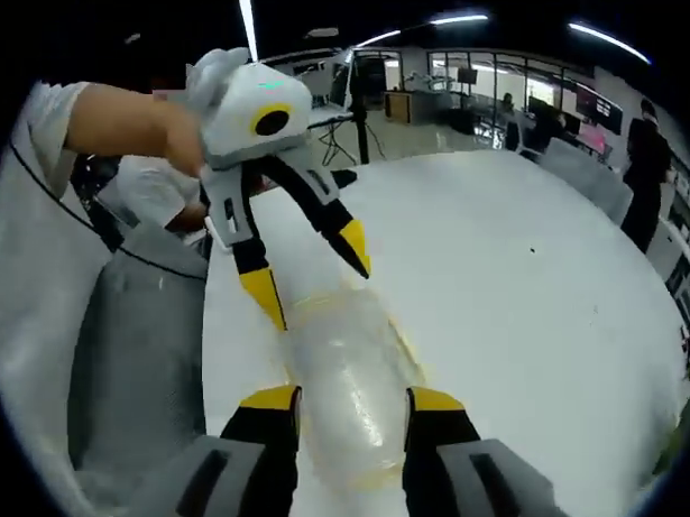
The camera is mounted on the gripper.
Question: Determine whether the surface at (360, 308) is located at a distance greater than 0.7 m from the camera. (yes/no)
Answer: No

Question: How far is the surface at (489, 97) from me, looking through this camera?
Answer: The photo places the surface at (489, 97) at a depth of 3.196 m.

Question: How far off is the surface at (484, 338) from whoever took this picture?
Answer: Seen from the camera, the surface at (484, 338) lies at a depth of 0.249 m.

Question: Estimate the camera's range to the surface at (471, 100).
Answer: The photo places the surface at (471, 100) at a depth of 3.493 m.

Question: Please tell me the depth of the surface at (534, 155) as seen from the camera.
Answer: The distance between the camera and the surface at (534, 155) comes out to 1.463 m.

